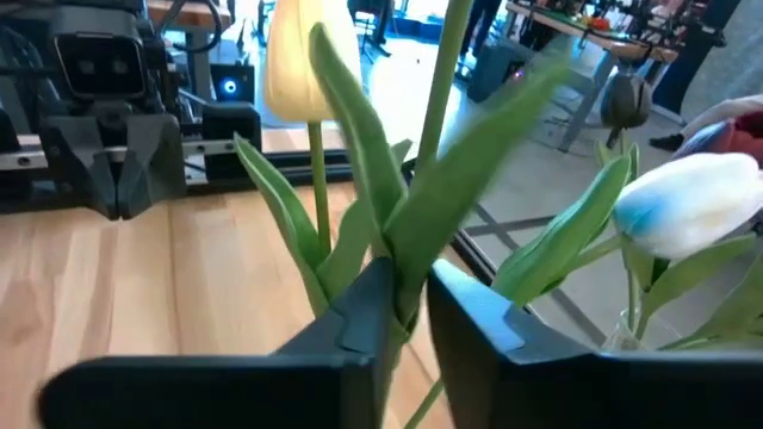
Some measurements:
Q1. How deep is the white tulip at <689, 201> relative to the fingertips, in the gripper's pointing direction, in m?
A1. 0.036 metres.

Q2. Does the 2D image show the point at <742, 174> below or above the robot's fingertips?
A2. Above.

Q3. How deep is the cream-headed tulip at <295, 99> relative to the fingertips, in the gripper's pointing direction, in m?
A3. 0.046 metres.

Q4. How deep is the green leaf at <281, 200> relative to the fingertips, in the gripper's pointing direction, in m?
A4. 0.052 metres.

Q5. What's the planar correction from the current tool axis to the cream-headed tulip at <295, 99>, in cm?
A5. 4.0 centimetres to the left / 4.5 centimetres up.

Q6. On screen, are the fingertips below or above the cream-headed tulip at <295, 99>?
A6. Below.

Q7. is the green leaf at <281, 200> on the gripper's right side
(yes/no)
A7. No.

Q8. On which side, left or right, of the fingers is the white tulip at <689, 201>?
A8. Right.

